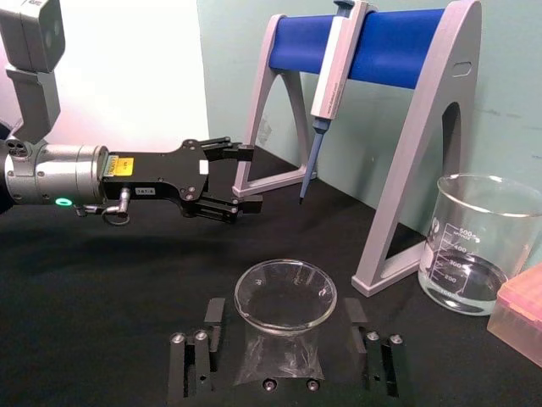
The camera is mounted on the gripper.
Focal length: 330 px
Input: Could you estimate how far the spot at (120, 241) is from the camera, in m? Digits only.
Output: 0.438
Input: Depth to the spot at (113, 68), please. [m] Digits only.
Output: 0.868
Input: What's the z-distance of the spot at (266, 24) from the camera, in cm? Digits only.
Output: 65.1
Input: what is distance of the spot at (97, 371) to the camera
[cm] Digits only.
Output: 27.0
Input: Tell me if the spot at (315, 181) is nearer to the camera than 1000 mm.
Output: Yes.
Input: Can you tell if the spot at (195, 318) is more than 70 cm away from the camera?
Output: No.
